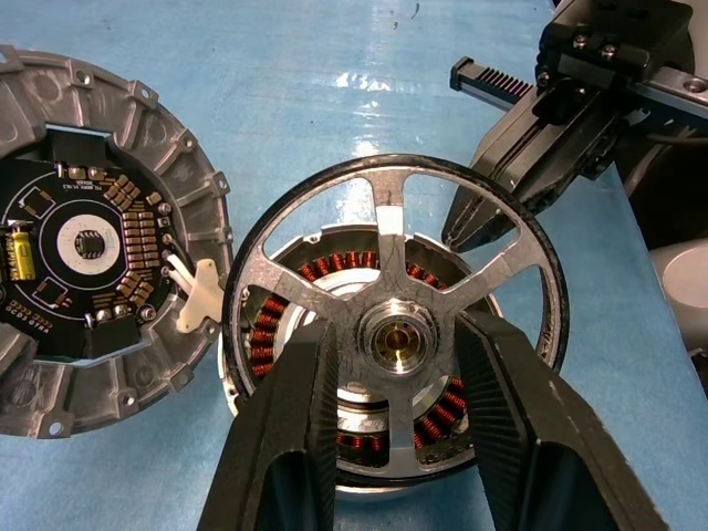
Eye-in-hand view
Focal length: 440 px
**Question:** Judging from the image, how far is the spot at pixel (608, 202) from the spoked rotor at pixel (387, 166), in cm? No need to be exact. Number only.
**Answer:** 18

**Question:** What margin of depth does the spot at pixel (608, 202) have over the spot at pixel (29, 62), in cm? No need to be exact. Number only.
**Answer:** 12

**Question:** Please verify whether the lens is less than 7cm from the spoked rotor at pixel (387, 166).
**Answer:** Nope.

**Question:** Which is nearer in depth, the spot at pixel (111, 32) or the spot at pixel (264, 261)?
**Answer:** spot at pixel (264, 261)

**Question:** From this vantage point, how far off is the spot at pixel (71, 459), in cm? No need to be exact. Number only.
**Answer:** 15

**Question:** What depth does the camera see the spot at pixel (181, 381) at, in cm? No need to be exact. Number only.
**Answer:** 13

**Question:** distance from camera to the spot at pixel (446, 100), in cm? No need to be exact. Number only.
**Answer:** 27

